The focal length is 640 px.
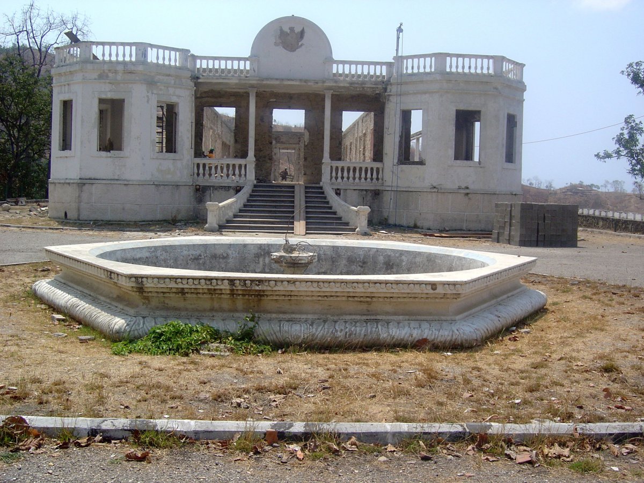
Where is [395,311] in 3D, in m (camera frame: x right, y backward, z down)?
(0.69, -6.09, 0.66)

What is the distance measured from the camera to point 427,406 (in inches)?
172

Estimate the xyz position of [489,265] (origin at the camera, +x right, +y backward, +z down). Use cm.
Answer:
(194, -748, 28)

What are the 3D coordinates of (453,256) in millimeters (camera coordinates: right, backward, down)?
(1707, -8367, 199)

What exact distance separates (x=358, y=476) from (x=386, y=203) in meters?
19.8

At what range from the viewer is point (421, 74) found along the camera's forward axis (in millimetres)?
22219

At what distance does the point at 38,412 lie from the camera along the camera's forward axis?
3.99m

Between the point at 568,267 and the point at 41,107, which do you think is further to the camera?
the point at 41,107

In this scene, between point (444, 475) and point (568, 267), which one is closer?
point (444, 475)

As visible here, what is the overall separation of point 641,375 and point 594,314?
8.83 ft

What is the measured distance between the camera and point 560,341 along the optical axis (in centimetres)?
661

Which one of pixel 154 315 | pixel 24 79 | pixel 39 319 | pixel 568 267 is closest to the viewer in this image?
pixel 154 315

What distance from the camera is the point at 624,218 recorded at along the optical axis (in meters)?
26.0

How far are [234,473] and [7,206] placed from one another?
2407 cm

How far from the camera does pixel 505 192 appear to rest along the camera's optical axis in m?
22.7

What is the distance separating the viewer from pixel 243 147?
87.5ft

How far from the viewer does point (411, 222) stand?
73.5 feet

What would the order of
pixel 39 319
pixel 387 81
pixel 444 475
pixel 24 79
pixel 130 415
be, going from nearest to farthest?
1. pixel 444 475
2. pixel 130 415
3. pixel 39 319
4. pixel 387 81
5. pixel 24 79

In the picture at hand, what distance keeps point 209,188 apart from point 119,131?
5.17 metres

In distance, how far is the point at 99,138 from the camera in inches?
889

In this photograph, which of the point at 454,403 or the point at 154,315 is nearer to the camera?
the point at 454,403

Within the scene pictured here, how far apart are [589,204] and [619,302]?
150 ft

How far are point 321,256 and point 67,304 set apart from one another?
11.4 ft
